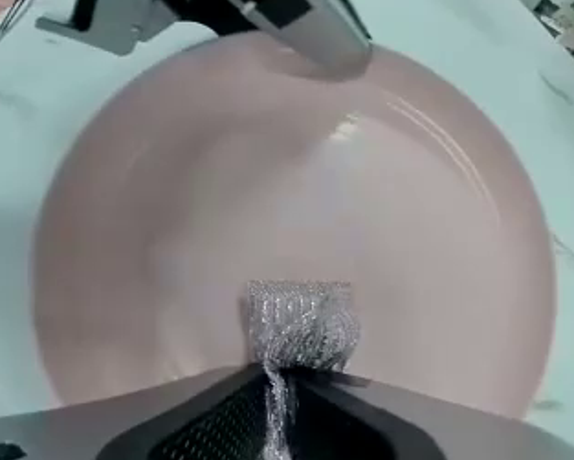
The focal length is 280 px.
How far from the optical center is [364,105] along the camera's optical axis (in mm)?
159

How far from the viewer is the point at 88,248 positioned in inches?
4.43

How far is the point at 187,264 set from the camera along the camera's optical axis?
130 mm

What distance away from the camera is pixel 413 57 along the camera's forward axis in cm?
19.6

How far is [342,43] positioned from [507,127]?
0.543 ft

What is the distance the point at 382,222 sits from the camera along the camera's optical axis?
14.4cm

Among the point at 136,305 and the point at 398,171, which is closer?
the point at 136,305

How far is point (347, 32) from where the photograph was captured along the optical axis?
0.392 ft

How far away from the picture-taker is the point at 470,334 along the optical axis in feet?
0.422

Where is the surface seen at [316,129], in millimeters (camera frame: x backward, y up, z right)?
(-157, 59, 17)

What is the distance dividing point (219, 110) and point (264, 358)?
131 mm

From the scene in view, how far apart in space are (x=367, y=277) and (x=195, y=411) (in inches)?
3.95

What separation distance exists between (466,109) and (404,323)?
0.426 feet

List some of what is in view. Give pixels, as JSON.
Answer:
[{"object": "silvery mesh scrubber", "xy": [294, 327]}]

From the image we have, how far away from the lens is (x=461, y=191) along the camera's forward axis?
0.149 m

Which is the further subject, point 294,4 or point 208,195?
point 208,195

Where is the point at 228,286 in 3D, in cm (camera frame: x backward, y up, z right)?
(-12.9, -2.7, -2.8)
